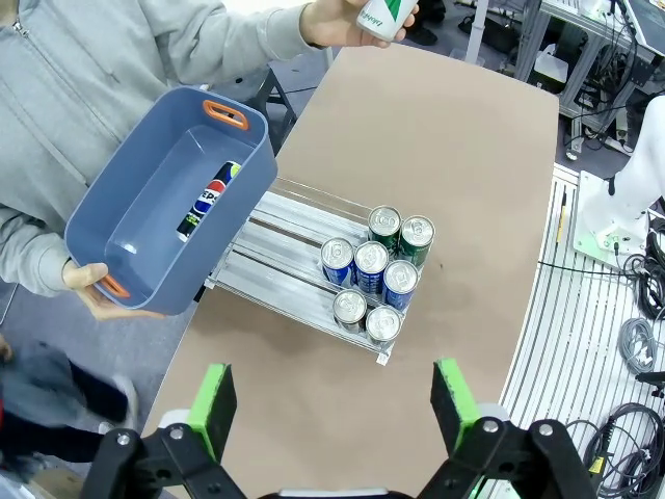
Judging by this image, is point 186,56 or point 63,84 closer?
point 63,84

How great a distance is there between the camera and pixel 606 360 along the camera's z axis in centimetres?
70.3

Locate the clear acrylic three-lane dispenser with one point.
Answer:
[274, 244]

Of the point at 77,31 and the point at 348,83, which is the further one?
the point at 348,83

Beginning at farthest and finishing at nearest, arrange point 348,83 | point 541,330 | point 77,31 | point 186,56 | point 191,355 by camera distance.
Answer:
1. point 348,83
2. point 541,330
3. point 191,355
4. point 186,56
5. point 77,31

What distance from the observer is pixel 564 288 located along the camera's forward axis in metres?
0.777

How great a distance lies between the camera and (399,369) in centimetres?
63.2

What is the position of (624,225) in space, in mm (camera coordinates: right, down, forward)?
(699, -65, 708)

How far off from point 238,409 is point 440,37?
7.996 ft

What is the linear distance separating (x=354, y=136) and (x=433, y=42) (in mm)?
1792

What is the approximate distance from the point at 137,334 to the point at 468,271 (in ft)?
5.117

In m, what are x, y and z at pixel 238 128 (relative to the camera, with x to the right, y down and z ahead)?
(-0.143, -0.183, 0.522)

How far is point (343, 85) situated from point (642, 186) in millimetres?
738

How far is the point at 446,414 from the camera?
0.117 m

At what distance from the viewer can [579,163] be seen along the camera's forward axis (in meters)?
1.697

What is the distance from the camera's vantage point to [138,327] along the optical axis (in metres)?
1.614

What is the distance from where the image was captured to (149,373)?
153.4 centimetres

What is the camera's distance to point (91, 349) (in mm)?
1591
